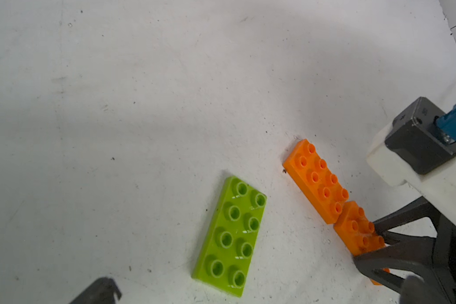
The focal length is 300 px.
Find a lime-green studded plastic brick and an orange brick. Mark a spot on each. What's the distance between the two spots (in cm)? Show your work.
Lime-green studded plastic brick: at (223, 263), depth ≈ 17.4 cm
Orange brick: at (317, 182), depth ≈ 24.2 cm
Gap in the image plane ≈ 7.8 cm
Depth gap = 24.2 − 17.4 = 6.8 cm
Total distance = √(gap in the image plane² + depth gap²) = √(7.8² + 6.8²) = 10.3 cm
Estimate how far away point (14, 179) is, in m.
0.141
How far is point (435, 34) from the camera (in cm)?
58.3
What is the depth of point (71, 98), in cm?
16.7
